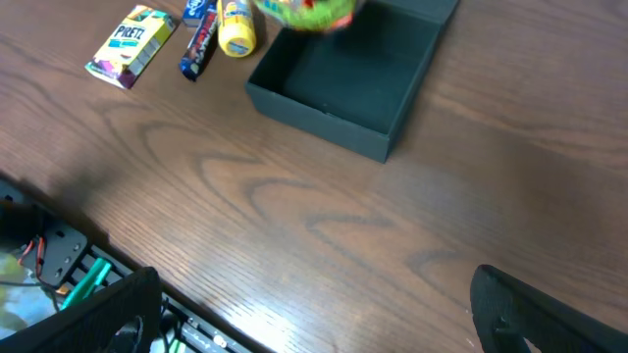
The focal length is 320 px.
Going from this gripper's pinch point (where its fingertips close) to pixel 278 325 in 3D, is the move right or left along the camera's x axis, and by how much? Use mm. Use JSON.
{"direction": "left", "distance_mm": 39}

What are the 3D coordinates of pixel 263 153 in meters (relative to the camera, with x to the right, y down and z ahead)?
(-0.068, -0.031, 0.458)

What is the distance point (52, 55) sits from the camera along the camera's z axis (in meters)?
0.58

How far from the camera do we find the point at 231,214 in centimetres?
43.3

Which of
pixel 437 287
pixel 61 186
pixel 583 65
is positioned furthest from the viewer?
pixel 61 186

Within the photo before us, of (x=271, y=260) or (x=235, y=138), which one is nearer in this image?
(x=271, y=260)

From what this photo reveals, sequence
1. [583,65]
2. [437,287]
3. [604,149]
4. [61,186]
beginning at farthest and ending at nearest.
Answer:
[61,186] > [583,65] > [604,149] > [437,287]

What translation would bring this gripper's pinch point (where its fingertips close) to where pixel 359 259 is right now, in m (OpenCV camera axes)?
(0.060, 0.069, 0.298)

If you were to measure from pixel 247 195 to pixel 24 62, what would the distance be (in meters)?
0.52

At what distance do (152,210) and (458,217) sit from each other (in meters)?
0.41

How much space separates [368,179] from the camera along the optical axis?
0.43m

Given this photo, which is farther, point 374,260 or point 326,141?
point 326,141

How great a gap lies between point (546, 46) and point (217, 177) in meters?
0.52

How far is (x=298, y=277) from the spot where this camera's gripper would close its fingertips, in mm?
314

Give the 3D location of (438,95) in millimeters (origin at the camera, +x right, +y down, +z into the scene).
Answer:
(182, -114, 456)

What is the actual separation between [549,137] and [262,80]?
39.0 cm

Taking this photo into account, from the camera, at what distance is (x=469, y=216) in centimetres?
39.4

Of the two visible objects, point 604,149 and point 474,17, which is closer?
point 604,149

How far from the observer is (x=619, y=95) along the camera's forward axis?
0.42 meters

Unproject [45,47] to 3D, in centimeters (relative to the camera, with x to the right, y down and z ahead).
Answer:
(-49.7, -23.9, 59.0)

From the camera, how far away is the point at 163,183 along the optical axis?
1.517 ft

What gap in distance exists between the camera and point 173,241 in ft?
1.41

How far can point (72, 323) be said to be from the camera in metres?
0.06

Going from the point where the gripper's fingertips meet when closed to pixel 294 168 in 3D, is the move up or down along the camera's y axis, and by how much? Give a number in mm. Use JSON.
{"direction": "up", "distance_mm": 44}

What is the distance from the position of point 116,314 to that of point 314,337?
1.102 feet

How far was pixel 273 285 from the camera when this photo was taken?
395 mm

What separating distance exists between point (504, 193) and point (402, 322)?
20.4cm
